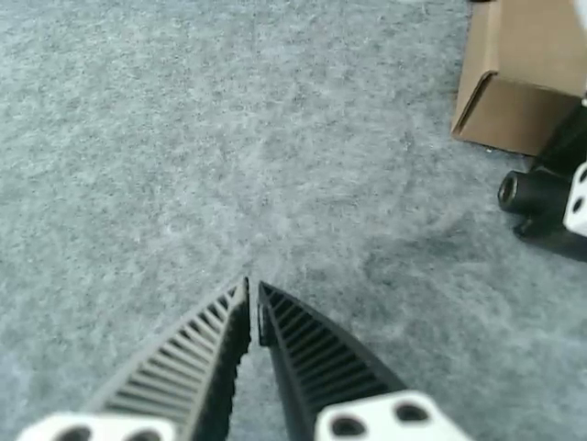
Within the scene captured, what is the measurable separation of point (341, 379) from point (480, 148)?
158 mm

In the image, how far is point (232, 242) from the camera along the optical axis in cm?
18.8

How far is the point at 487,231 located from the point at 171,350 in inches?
5.74

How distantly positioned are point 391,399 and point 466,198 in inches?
5.37

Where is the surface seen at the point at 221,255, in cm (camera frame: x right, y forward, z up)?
(-3.2, 18.5, -1.4)

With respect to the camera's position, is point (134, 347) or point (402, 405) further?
point (134, 347)

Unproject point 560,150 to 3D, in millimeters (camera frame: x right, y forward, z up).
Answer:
(108, 168, 30)

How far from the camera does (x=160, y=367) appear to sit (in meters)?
0.089

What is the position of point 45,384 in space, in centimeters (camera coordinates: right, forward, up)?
(-10.0, 16.7, -6.4)

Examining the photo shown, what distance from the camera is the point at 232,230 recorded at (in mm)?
190

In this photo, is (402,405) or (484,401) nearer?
(402,405)

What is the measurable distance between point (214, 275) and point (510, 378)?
0.408 feet

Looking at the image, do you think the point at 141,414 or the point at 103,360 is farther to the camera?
the point at 103,360

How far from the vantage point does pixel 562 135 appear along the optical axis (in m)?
0.168

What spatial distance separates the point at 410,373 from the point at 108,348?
122 mm

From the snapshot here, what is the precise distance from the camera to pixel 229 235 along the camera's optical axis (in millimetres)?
189

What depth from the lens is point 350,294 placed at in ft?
0.574

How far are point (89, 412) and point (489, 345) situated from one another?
0.143 m

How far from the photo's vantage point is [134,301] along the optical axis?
0.179m

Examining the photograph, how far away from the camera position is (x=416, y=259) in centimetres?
18.0

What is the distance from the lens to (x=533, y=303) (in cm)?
16.8
